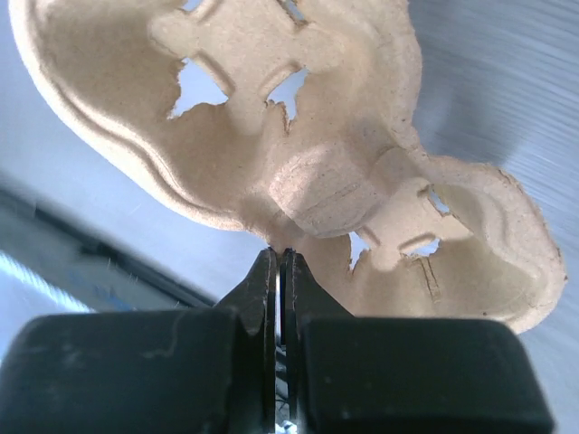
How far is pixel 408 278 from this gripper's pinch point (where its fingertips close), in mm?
65

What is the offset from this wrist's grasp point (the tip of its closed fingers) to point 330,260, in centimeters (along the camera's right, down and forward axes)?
(2.1, 0.2, 1.3)

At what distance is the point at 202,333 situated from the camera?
0.033 metres

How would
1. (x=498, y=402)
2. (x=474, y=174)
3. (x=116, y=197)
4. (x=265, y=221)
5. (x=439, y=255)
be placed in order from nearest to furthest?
(x=498, y=402) < (x=474, y=174) < (x=265, y=221) < (x=439, y=255) < (x=116, y=197)

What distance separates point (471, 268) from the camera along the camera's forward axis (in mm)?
154

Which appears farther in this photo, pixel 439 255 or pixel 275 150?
pixel 439 255

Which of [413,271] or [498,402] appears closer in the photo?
[498,402]

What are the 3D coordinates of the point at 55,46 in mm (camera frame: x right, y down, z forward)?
(-72, -52, 107)

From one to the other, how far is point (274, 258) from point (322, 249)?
0.109 feet

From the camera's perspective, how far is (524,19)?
0.562ft

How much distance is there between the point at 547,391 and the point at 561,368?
0.093 ft

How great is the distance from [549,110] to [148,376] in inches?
8.93

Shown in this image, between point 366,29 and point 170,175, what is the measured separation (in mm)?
82

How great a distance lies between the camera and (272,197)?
130 millimetres

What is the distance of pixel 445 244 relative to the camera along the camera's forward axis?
0.162m

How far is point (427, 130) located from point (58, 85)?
0.611 ft

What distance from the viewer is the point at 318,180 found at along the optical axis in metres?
0.119

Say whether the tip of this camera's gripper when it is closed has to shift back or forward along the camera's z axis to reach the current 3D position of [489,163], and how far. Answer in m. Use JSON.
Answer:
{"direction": "forward", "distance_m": 0.060}

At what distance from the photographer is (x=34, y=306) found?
0.520 meters

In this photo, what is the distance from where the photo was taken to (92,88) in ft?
0.384

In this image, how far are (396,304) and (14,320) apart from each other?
65.4 centimetres

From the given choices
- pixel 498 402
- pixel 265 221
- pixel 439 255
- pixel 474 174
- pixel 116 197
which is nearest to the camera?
pixel 498 402

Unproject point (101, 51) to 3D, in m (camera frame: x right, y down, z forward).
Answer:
(-0.063, -0.055, 0.116)

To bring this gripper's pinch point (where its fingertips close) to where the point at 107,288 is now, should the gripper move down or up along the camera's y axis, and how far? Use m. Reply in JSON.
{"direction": "down", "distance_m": 0.069}

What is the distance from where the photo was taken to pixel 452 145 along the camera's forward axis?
0.211 m

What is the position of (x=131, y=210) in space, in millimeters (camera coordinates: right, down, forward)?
(-154, -6, 341)
